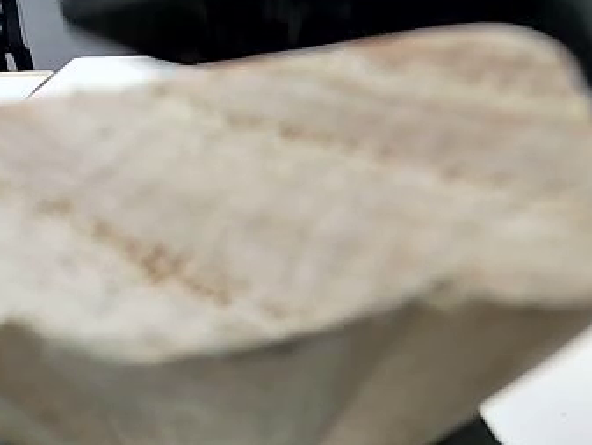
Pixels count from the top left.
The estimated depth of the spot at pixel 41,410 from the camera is 0.046 meters.
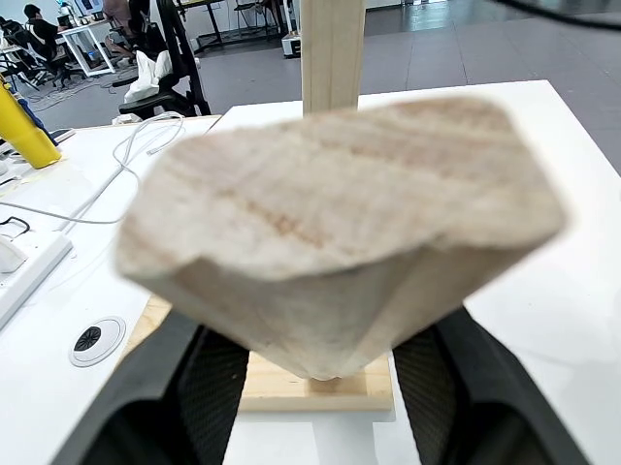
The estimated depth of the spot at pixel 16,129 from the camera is 0.616 meters.
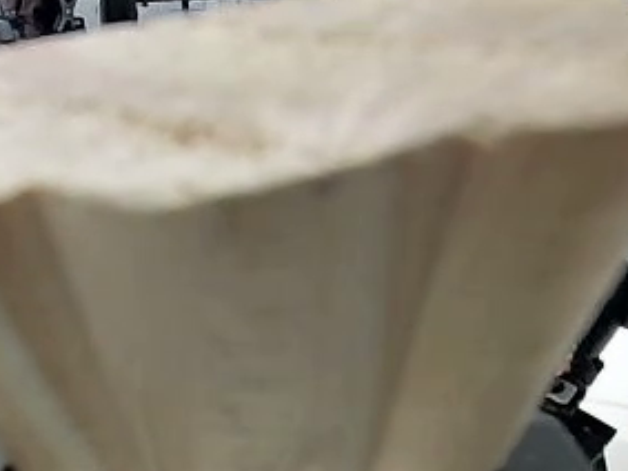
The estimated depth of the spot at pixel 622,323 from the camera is 0.306 meters.
